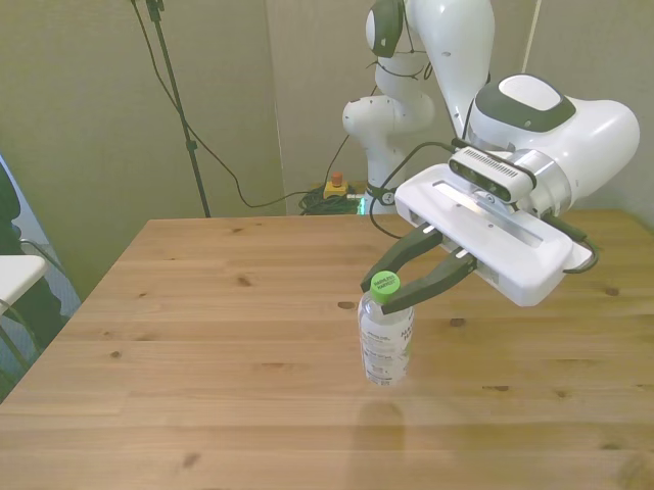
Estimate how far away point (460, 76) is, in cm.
61.6
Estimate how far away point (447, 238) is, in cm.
43.8
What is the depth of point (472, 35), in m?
0.58
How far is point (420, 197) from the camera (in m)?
0.46
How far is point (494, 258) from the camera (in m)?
0.37
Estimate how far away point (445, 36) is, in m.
0.59
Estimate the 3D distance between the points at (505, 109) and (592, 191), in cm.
12.8
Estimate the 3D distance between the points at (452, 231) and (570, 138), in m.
0.16
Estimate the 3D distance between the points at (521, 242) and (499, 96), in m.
0.18
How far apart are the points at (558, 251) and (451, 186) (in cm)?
14.2
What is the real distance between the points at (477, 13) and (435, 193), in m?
0.31
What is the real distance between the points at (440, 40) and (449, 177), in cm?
26.9
